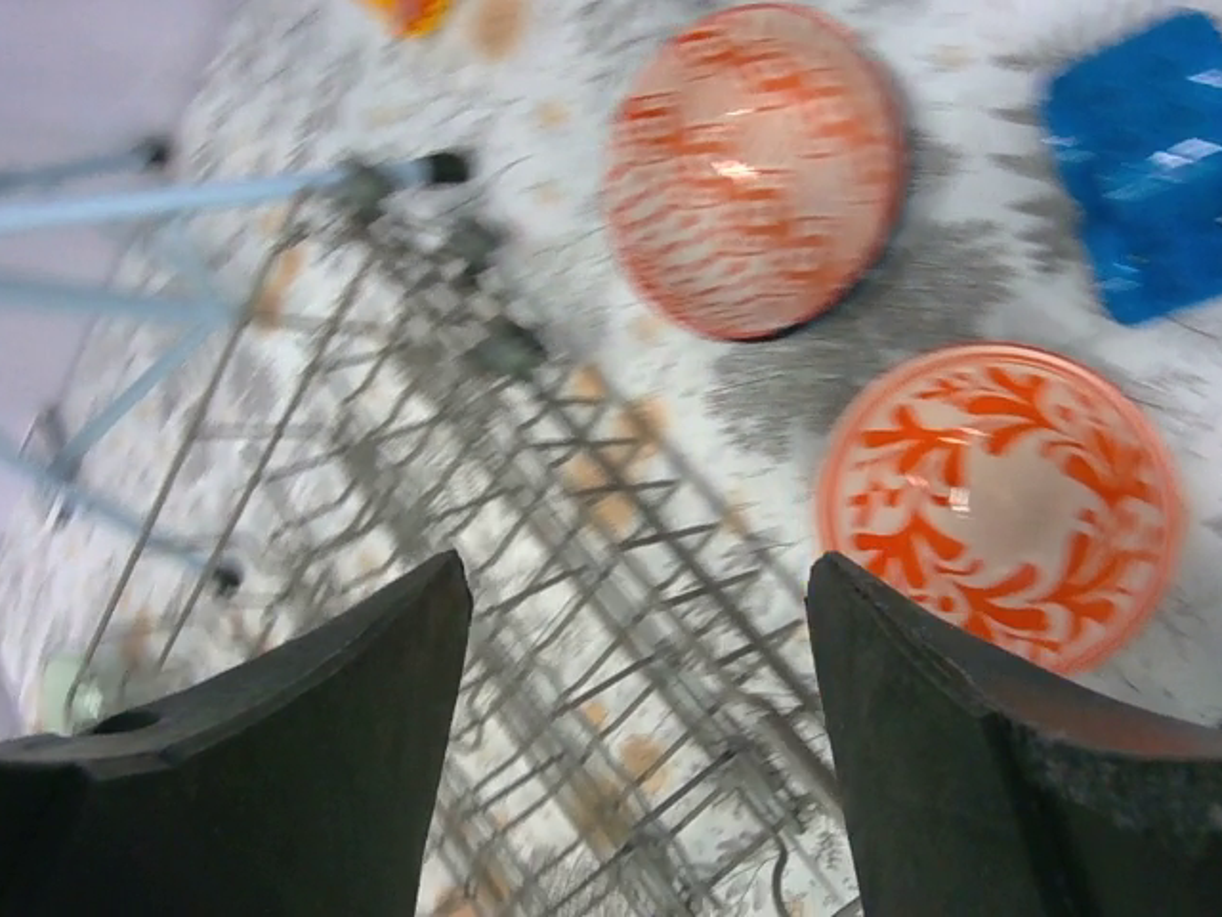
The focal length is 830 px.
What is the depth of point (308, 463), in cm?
56.0
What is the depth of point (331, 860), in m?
0.086
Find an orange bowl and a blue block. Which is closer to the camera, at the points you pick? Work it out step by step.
Orange bowl: at (758, 157), depth ≈ 34.2 cm
Blue block: at (1175, 190), depth ≈ 26.1 cm
Depths: 26.1 < 34.2
Closer: blue block
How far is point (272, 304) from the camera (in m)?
0.575
